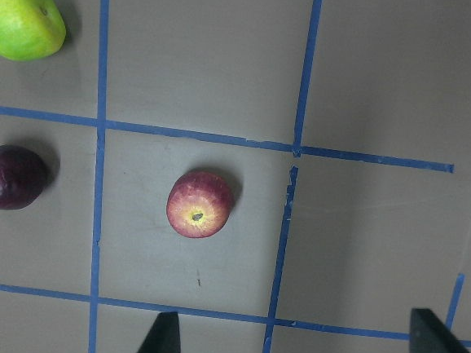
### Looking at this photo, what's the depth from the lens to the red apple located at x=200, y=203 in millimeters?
415

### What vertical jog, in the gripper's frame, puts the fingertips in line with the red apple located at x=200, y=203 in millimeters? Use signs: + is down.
-6

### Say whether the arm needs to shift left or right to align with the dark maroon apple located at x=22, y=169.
left

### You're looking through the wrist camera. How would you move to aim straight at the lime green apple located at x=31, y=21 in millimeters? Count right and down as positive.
(-244, -192)

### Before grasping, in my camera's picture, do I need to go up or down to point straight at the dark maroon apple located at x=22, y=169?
up

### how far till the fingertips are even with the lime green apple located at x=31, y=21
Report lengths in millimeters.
234

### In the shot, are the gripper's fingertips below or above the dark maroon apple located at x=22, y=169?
below

